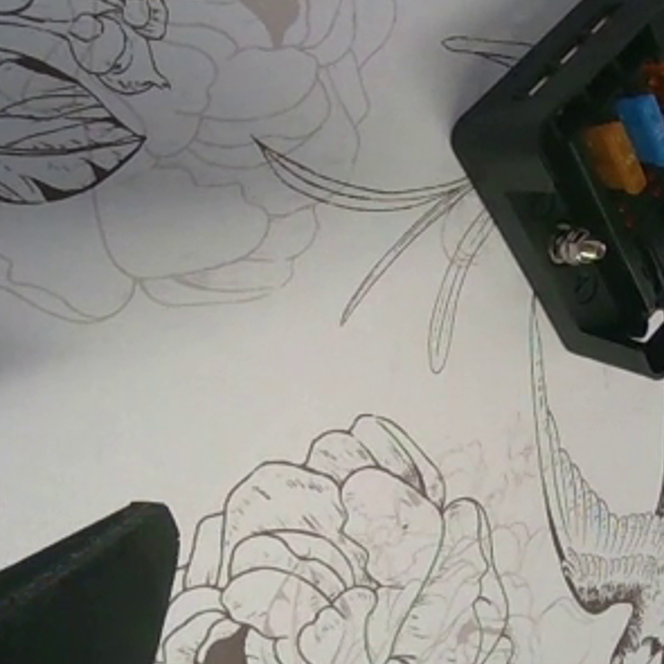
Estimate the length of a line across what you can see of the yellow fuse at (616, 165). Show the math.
True span ≈ 1.8 cm
Edges: (601, 123), (626, 191)
Span in the image = sqrt((626 - 601)^2 + (191 - 123)^2) = 72 px
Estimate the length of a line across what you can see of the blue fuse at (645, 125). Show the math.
True span ≈ 1.9 cm
Edges: (634, 98), (662, 167)
Span in the image = sqrt((662 - 634)^2 + (167 - 98)^2) = 74 px
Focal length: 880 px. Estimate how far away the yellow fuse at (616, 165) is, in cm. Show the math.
Distance = focal length * true span / span in the image = 880 * 1.8 / 72 = 22.0 cm
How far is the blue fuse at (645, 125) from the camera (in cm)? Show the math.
Distance = focal length * true span / span in the image = 880 * 1.9 / 74 = 22.6 cm
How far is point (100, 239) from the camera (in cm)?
17.9
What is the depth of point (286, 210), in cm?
20.1
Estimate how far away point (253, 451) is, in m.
0.213
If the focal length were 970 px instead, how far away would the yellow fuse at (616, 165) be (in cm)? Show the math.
Distance = focal length * true span / span in the image = 970 * 1.8 / 72 = 24.2 cm
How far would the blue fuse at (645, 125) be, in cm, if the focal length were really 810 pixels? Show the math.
Distance = focal length * true span / span in the image = 810 * 1.9 / 74 = 20.8 cm
